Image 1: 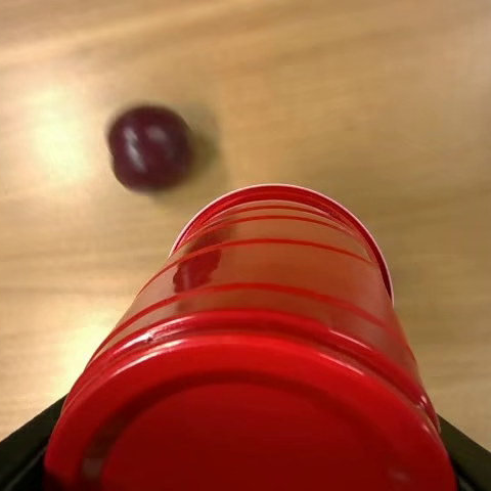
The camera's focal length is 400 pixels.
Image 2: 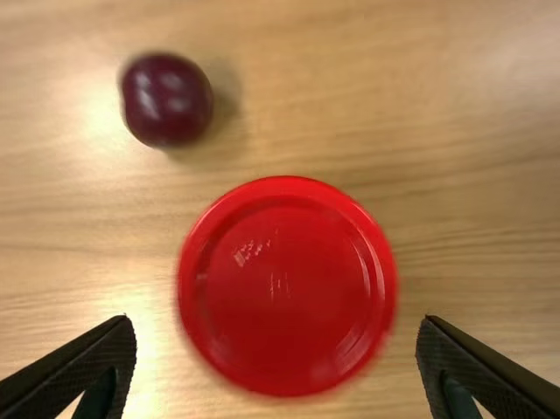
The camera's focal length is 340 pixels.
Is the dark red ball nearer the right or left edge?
Left.
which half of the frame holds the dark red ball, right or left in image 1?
Left.
